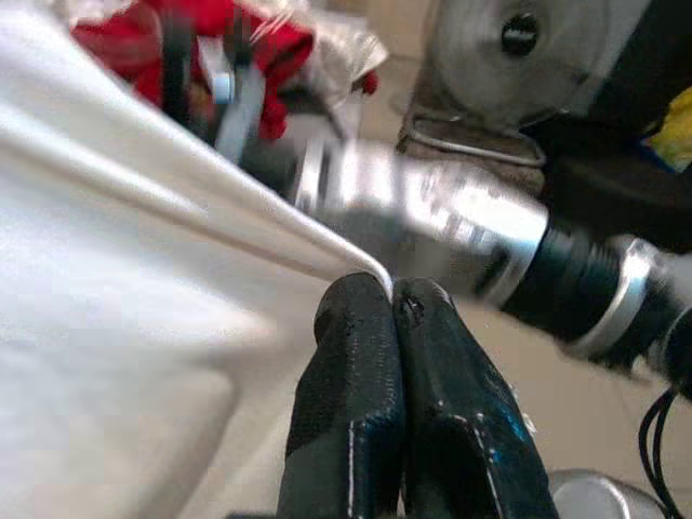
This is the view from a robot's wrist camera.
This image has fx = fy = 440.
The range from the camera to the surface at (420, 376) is 6.3 centimeters.
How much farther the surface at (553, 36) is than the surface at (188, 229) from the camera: 92.1 centimeters.
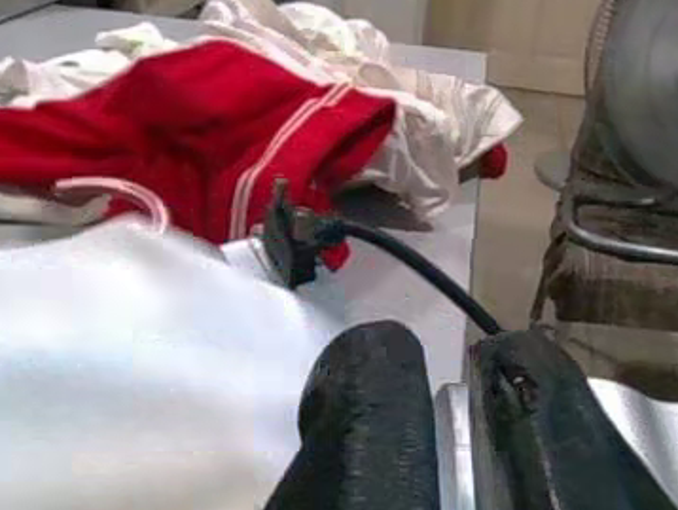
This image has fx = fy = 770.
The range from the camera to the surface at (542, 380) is 7.4 centimeters.
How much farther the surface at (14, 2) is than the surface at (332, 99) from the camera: 58.2 centimeters.
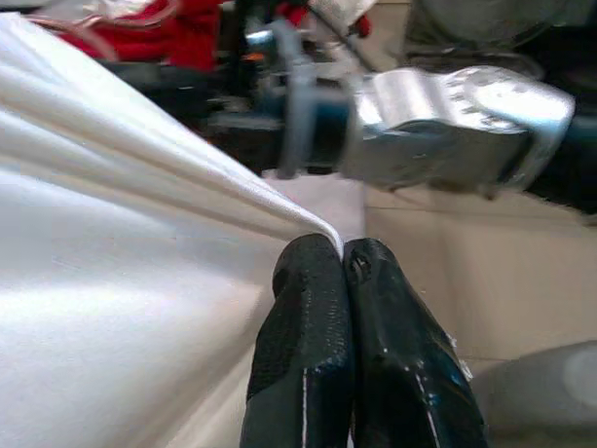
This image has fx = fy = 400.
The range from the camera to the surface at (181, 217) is 9.6 centimeters.
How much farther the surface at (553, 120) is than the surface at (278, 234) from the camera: 10.2 centimeters.
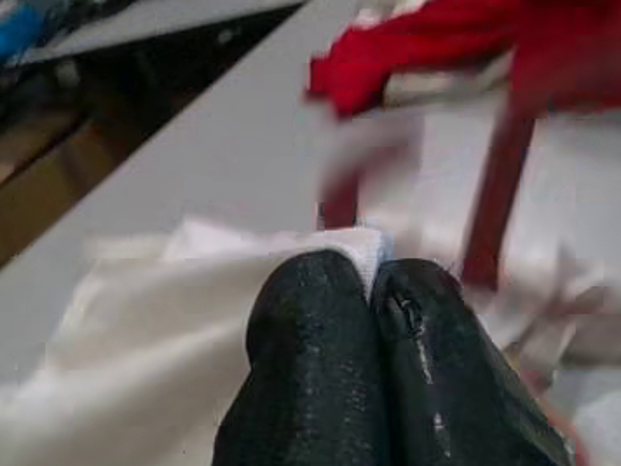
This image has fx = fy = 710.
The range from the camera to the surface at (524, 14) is 62.0 centimeters.
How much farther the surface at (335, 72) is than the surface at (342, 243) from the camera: 61.6 centimeters.
